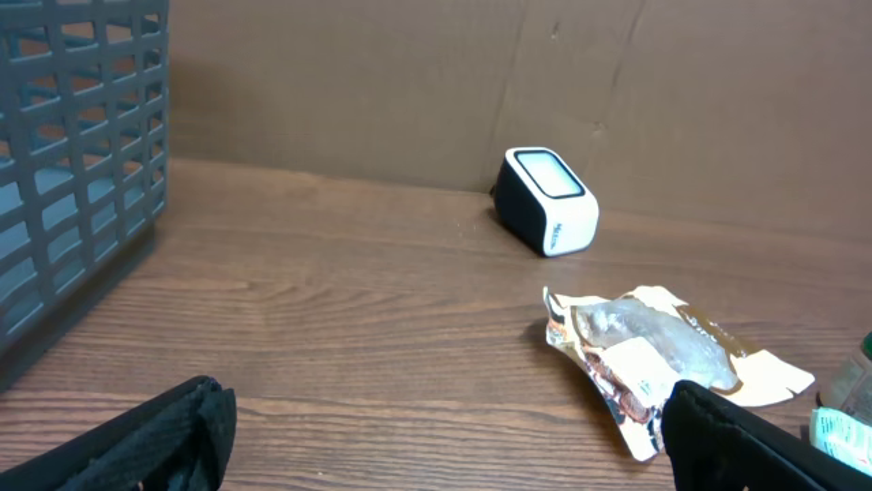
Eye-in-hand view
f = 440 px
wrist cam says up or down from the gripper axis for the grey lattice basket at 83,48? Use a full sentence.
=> To be aimed dead at the grey lattice basket at 83,48, I should move in my camera view up.
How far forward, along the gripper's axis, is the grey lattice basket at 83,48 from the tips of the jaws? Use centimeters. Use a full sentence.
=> The grey lattice basket at 83,48 lies ahead of the gripper tips, along the gripper axis, by 20.5 cm.
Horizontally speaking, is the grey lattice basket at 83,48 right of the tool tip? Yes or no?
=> no
